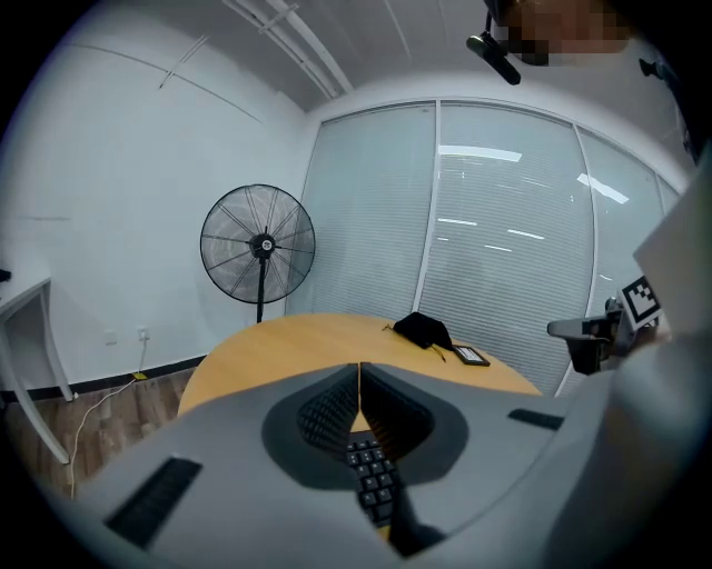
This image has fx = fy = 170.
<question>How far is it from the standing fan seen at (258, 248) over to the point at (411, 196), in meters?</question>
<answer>1.004 m</answer>
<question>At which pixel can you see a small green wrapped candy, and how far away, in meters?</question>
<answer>Not found</answer>
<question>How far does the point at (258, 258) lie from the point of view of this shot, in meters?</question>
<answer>0.989 m</answer>
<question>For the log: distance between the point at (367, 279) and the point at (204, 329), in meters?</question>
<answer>1.239 m</answer>
